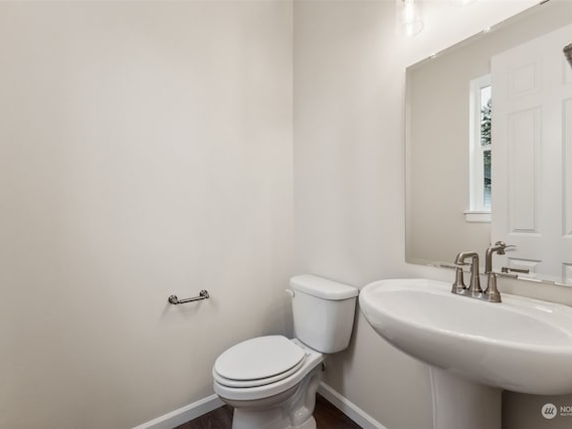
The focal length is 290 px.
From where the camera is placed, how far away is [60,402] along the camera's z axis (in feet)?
4.14

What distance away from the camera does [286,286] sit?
1.92 m

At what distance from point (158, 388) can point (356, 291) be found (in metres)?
1.12

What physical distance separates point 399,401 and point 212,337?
100 cm

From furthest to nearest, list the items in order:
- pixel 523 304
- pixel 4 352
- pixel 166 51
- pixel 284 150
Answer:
pixel 284 150
pixel 166 51
pixel 4 352
pixel 523 304

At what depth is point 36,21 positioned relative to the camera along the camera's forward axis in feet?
3.94

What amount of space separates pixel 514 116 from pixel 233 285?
1519 millimetres

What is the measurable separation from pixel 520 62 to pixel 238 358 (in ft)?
5.21

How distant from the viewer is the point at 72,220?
4.19 ft

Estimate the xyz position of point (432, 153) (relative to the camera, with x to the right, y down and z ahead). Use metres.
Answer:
(0.61, -0.26, 1.18)

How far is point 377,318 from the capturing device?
0.86m

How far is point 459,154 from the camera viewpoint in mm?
1105

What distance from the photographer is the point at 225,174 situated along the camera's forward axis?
1680 millimetres

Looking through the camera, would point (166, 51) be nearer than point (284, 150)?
Yes

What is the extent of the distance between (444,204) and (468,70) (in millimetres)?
506

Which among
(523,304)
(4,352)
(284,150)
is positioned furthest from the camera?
(284,150)

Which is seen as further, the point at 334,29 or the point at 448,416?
the point at 334,29

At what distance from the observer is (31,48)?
120 cm

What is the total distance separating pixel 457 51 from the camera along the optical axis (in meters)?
1.08

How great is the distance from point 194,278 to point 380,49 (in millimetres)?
1490

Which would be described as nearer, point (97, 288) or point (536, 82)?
point (536, 82)

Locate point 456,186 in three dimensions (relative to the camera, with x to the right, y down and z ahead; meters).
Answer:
(0.68, -0.11, 1.12)

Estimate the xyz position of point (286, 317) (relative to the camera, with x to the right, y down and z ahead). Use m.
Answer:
(0.00, 0.69, 1.92)
